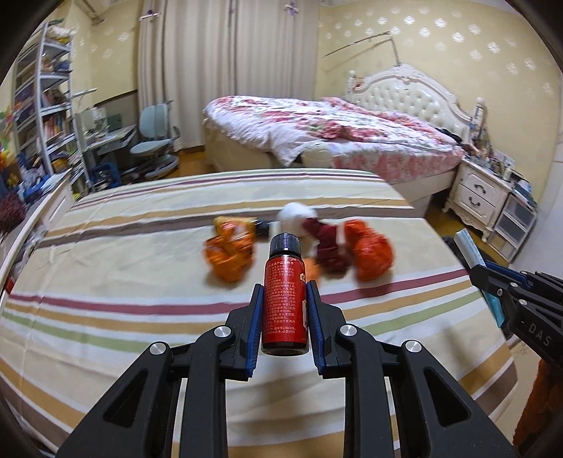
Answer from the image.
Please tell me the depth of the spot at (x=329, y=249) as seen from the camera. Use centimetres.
21.2 centimetres
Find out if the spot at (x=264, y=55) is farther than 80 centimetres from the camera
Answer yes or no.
yes
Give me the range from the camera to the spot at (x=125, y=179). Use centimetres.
185.4 centimetres
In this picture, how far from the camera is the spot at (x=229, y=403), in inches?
4.6 inches
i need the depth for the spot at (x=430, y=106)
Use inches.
61.5 inches
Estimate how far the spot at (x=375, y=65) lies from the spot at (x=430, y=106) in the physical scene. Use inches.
39.7 inches
